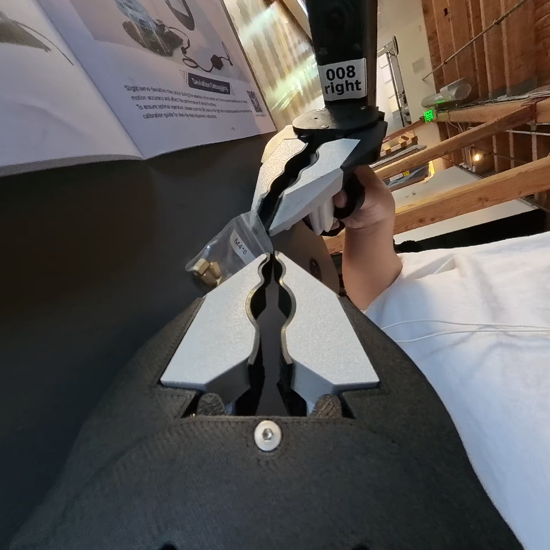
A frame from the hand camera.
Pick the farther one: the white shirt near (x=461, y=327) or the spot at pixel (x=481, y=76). the spot at pixel (x=481, y=76)
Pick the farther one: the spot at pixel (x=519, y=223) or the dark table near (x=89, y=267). the spot at pixel (x=519, y=223)
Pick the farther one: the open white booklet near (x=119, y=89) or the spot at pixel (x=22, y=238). the open white booklet near (x=119, y=89)
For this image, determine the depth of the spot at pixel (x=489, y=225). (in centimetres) 364.0 cm
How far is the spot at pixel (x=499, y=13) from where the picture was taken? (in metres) 3.715 m
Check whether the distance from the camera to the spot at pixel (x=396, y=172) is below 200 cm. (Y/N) N
